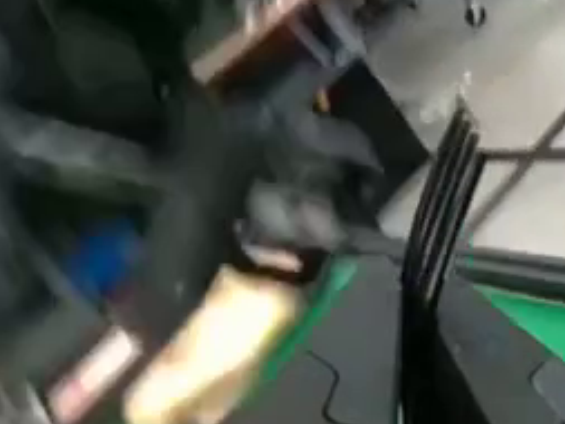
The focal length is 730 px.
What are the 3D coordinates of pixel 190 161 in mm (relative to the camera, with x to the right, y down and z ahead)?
(-25, -15, 205)

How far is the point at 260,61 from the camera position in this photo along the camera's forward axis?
11.773 feet

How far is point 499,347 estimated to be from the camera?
0.244 feet

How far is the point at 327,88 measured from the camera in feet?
9.922

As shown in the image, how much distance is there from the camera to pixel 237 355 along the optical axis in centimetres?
59.8

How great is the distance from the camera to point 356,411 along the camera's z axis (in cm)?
6.2

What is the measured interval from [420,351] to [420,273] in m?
0.010

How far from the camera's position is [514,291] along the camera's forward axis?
1.584ft

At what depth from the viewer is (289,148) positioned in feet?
0.756

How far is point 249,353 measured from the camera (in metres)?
0.598

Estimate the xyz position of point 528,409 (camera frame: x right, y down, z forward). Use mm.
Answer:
(21, 17, 62)

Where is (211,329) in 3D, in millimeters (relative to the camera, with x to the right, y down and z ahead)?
(-62, 103, 658)

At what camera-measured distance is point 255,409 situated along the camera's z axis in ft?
0.208
